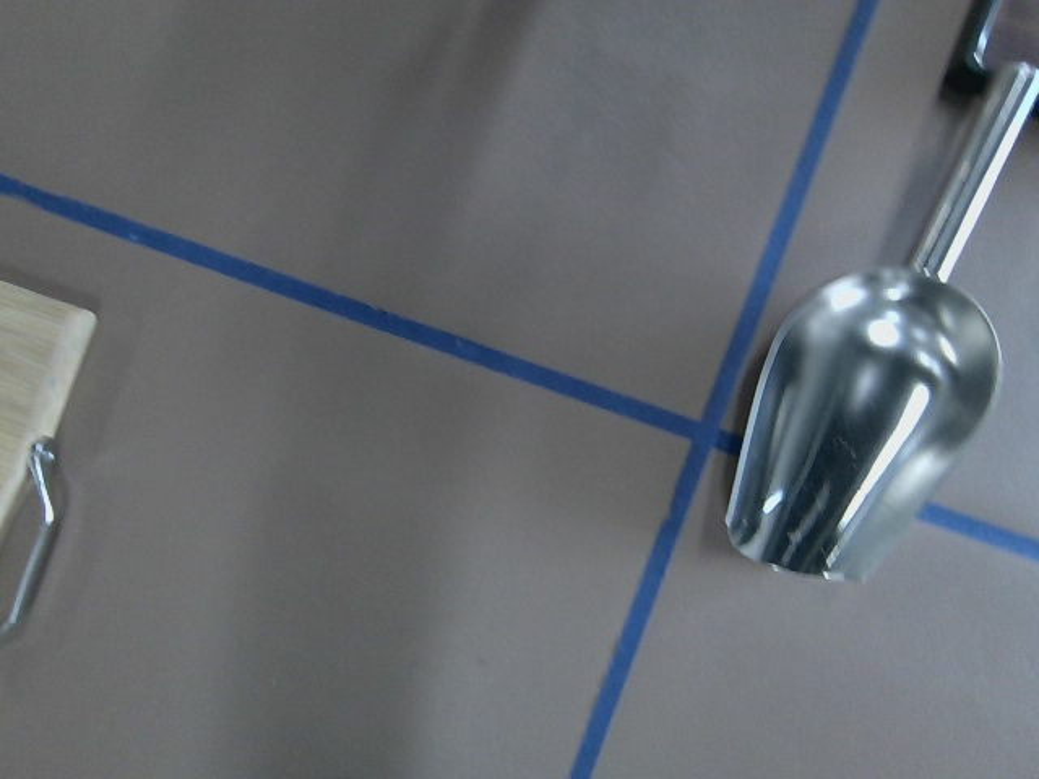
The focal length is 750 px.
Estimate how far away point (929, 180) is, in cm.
36.4
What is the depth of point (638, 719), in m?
0.358
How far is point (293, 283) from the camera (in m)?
0.357
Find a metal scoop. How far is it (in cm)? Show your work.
Pixel: (861, 422)
Edges: (839, 277), (997, 386)
Span in the image = sqrt((997 - 839)**2 + (386 - 277)**2) = 192 px
Real span ~ 8.2 cm
Depth = focal length * real span / span in the image = 750 * 8.2 / 192 = 32.0 cm
